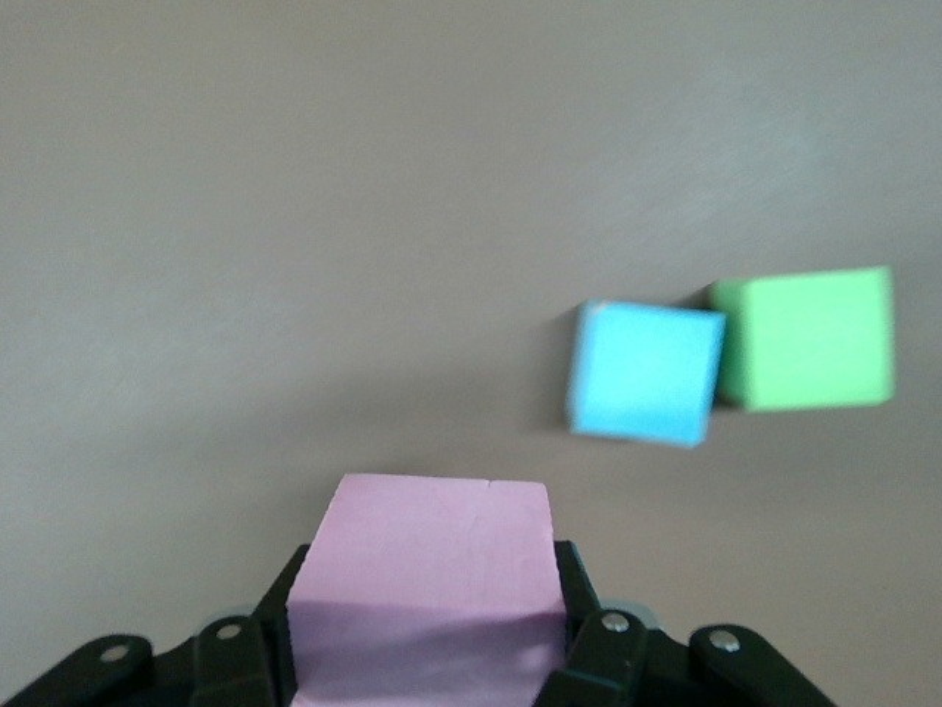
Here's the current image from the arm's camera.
Which way, left or right in the camera's view, would the blue block @ (645,361) move if kicked on the side turned away from the green block @ (810,338)? Answer: Right.
To make space for a caption beside the blue block @ (645,361), away from the green block @ (810,338), should the image be padded on the left or right edge? Answer: Left.
A robot ignoring depth compares the image sizes of the pale pink block @ (427,597) and the green block @ (810,338). Would it overestimate or underestimate the true size of the green block @ (810,338) relative to the pale pink block @ (427,597)? Answer: Underestimate.
